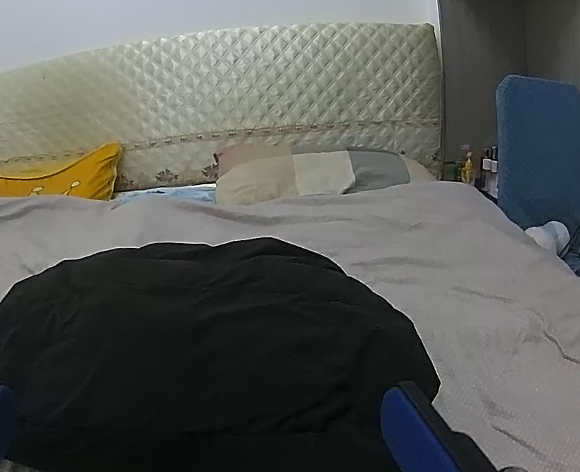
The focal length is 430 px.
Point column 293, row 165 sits 125.7 centimeters from the camera.
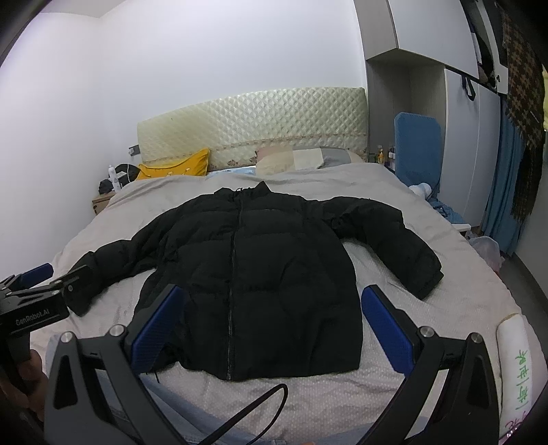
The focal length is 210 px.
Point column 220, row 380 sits 28.6 centimeters from the camera.
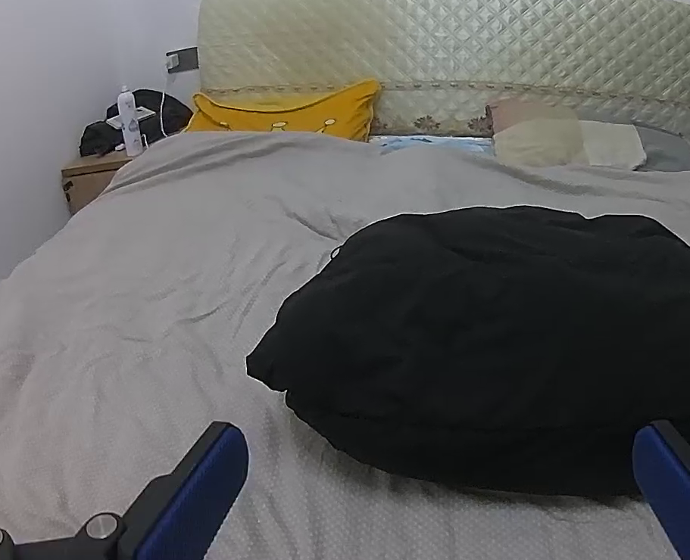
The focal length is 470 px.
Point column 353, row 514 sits 36.8 centimeters from the camera.
